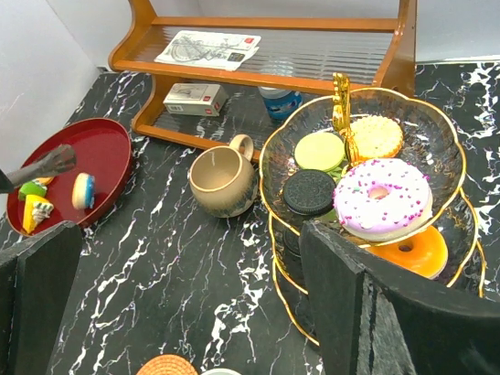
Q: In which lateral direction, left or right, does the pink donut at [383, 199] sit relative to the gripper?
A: Right
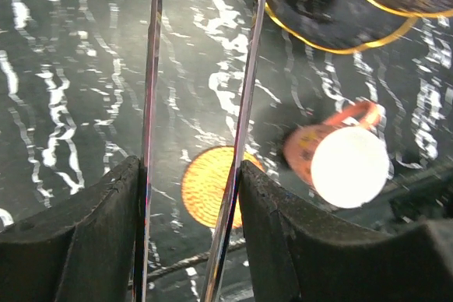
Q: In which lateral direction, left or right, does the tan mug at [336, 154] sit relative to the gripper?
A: Right
